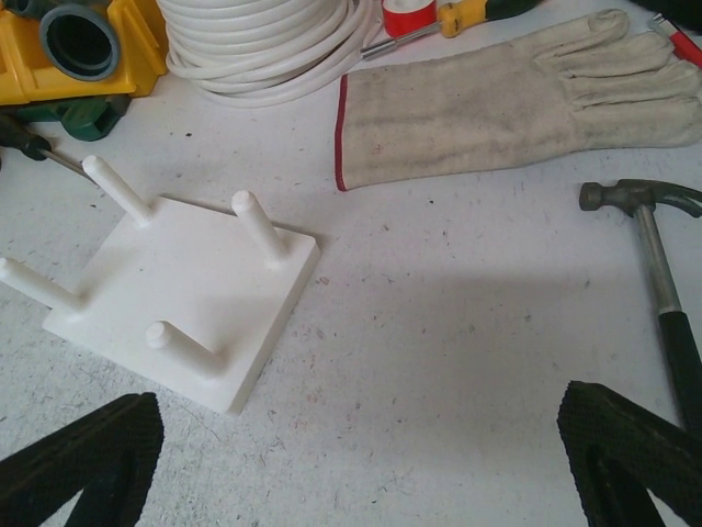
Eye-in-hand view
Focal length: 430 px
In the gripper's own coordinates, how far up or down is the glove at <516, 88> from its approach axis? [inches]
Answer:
Up by 1.8 inches.
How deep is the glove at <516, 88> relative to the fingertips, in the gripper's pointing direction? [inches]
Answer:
Roughly 10.2 inches.
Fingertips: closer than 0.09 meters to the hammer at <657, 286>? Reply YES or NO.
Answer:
NO.
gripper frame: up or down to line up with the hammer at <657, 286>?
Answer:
Down.
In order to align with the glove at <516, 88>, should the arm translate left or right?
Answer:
Right.
